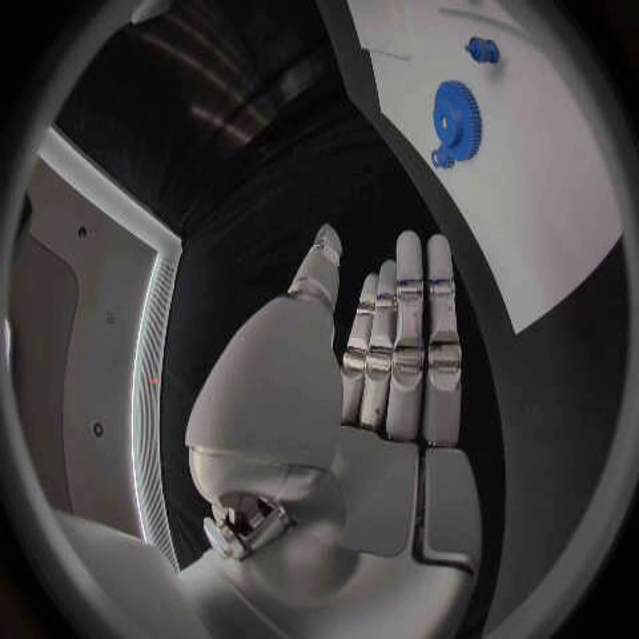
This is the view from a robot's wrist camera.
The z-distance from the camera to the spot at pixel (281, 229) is 86.2 centimeters.
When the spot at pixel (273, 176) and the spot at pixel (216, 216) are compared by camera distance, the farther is the spot at pixel (216, 216).
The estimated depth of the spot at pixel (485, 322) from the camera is 17.8 centimeters.
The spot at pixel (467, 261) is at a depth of 19.2 centimeters.
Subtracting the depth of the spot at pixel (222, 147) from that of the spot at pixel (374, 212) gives -32.4 centimeters.
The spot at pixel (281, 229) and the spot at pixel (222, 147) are 84.2 centimeters apart.
